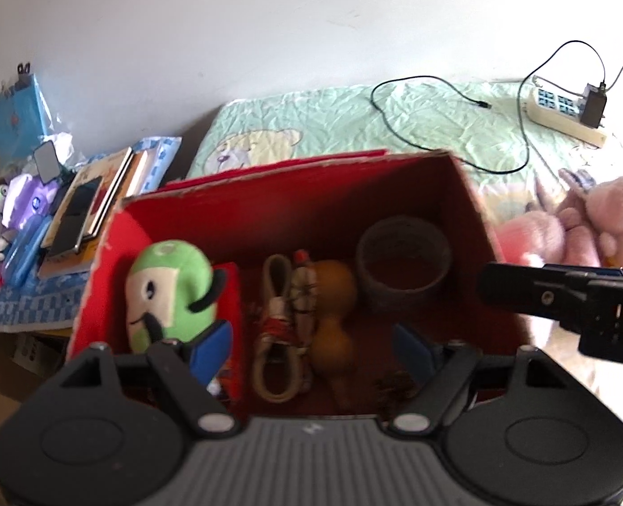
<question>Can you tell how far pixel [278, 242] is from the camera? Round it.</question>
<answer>That's 31 cm.</answer>
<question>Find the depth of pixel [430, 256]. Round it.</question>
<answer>30 cm, roughly.</answer>
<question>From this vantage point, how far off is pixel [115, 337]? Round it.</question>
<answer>23 cm from the camera.</answer>
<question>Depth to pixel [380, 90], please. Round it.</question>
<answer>Estimated at 54 cm.</answer>
